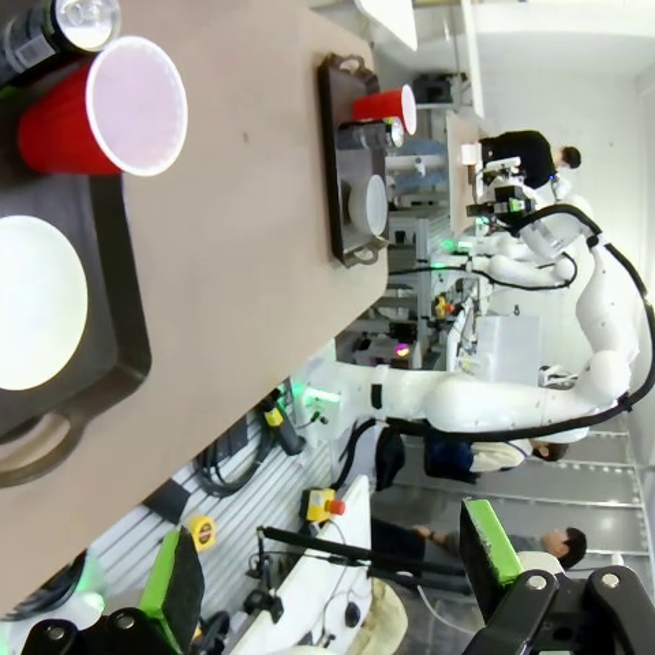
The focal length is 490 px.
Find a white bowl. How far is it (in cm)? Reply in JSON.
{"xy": [367, 201], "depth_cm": 104.6}
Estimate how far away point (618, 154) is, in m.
4.552
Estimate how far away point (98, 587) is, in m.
0.649
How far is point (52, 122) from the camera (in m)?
0.300
